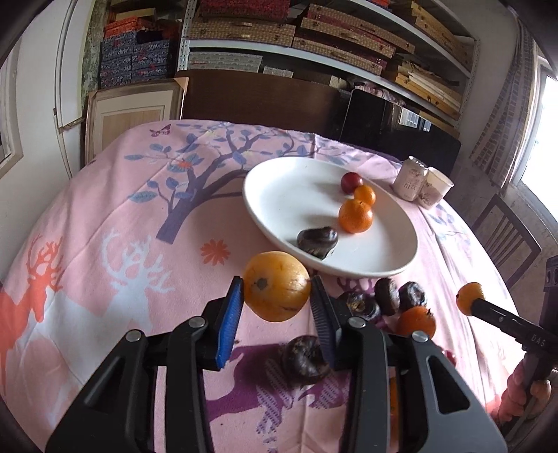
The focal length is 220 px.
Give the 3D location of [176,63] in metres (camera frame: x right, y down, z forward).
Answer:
(-0.536, -0.898, 0.806)

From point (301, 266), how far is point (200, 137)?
1.371 ft

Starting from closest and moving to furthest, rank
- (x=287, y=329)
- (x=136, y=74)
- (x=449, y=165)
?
1. (x=287, y=329)
2. (x=136, y=74)
3. (x=449, y=165)

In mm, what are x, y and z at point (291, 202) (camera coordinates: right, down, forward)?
(21, -38, 301)

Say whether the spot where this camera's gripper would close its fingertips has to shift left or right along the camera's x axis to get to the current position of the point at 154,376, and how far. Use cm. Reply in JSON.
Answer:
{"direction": "left", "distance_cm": 4.7}

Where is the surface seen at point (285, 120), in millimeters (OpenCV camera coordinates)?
(49, -582, 1039)

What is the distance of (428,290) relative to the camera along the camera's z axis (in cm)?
23.2

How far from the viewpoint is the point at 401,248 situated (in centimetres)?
25.5

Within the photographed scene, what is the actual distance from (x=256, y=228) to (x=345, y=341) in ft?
0.641

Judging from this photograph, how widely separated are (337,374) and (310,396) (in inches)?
1.23

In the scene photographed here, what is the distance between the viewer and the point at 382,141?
1056 millimetres

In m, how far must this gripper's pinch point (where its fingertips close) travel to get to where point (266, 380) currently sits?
0.083

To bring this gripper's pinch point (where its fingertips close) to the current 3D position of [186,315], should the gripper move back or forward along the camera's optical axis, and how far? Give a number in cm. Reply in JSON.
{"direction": "forward", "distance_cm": 3.2}

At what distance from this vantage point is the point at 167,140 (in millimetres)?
404

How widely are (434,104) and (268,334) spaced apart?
1.557 metres

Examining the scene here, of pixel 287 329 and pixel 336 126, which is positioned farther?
pixel 336 126

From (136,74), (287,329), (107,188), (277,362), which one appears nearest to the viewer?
(277,362)

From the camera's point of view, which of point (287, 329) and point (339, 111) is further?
point (339, 111)

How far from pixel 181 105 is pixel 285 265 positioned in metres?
1.108

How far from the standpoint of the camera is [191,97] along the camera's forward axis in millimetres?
906

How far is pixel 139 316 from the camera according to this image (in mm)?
147

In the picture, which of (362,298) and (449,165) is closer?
(362,298)

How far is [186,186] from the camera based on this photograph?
29.2 cm

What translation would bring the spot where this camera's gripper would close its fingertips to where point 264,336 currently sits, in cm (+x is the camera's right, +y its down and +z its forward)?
(-1.0, 5.5, 3.4)

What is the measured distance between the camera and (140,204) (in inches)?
9.50

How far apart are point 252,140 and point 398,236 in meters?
0.363

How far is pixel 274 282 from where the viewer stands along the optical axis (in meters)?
0.109
